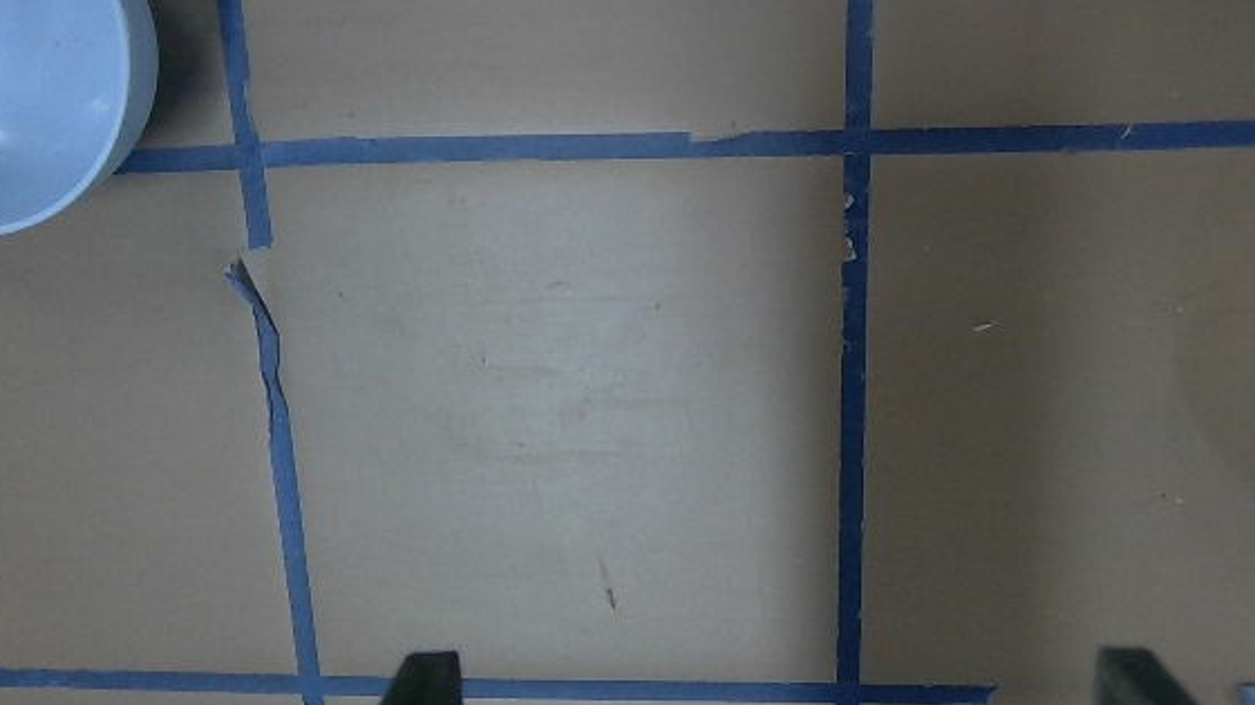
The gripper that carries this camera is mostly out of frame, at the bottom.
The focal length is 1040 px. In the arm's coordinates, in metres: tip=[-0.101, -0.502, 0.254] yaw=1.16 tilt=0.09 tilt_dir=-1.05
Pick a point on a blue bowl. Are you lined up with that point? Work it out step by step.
Blue bowl: at (59, 14)
Spot straight below the gripper: (759, 325)
Gap right in the picture ≈ -0.266 m
Gap up in the picture ≈ 0.127 m
Picture right, in the arm's axes = (cos(yaw), sin(yaw)) = (cos(1.16), sin(1.16)) = (0.399, 0.917)
Picture up, in the arm's axes = (-sin(yaw), cos(yaw)) = (-0.917, 0.399)
Move = gap right · picture right + gap up · picture up = -0.266 · (0.399, 0.917) + 0.127 · (-0.917, 0.399) = (-0.223, -0.193) m
New position = tip + move = (-0.101, -0.502) + (-0.223, -0.193) = (-0.324, -0.695) m
Distance to move = √((-0.223)² + (-0.193)²) = 0.295 m
Lined up (within 0.02 m)? 0.295 ≥ 0.02, so no
